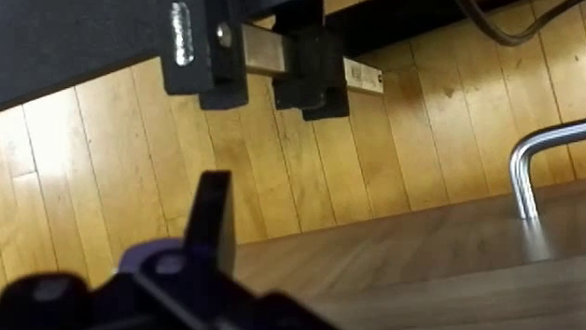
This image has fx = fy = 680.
**How distant is the spot at pixel (449, 11) from the spot at pixel (251, 183)?
(a) 47.2 cm (b) 25.9 cm (c) 157.6 cm (d) 86.3 cm**
a

**The spot at pixel (518, 288) closer than the spot at pixel (372, 191)?
(a) No (b) Yes**
b

**Which has the lower depth value, the spot at pixel (449, 11) or the spot at pixel (11, 225)?
(a) the spot at pixel (449, 11) (b) the spot at pixel (11, 225)**
a

**Work out how far the spot at pixel (372, 108) is from the camera's viewpoint.
(a) 112.4 cm (b) 224.9 cm (c) 56.2 cm (d) 28.1 cm**
a

**Tell me how far into the scene the spot at pixel (157, 175) sits, measured from the camera.
(a) 65.2 cm (b) 127.4 cm**
b

